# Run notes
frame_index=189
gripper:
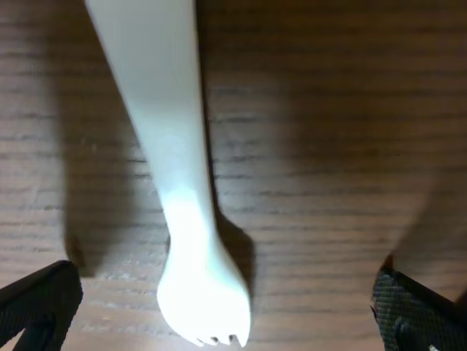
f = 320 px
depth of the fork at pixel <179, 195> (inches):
3.1
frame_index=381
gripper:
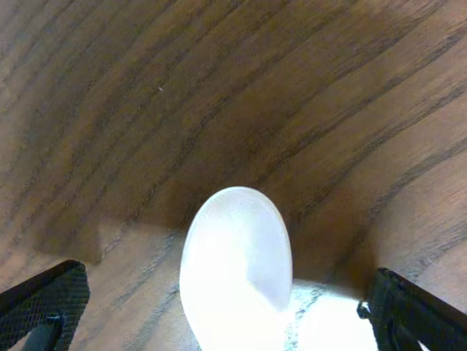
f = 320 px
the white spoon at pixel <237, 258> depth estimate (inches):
3.7
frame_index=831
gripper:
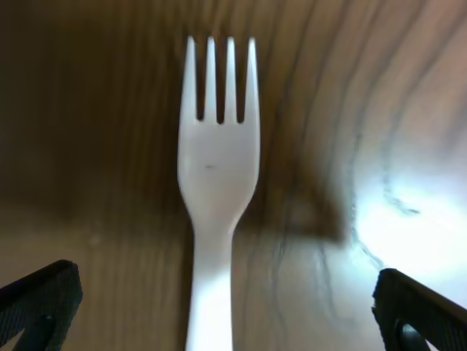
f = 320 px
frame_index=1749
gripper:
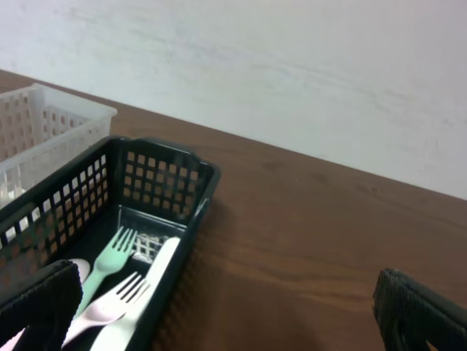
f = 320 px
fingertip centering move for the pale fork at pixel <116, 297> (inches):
left by 3.6 and down by 5.1
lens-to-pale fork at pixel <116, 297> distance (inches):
10.2
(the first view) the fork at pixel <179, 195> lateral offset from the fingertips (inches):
left by 0.4
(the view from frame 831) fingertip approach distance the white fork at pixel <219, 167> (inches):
0.9
